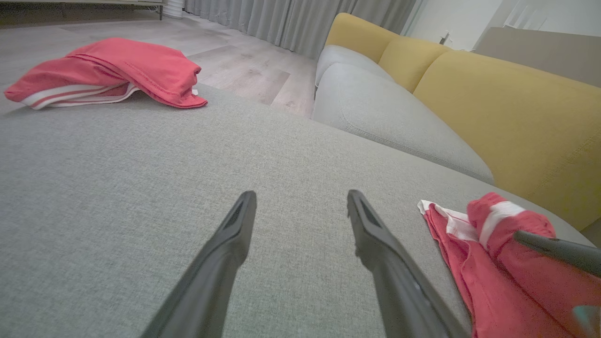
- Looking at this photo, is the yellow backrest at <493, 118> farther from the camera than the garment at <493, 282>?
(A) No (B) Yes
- (B)
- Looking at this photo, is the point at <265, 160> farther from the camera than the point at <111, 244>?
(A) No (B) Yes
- (B)
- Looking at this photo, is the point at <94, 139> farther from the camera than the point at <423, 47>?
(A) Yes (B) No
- (B)
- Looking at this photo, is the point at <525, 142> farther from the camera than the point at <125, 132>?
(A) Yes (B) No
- (A)
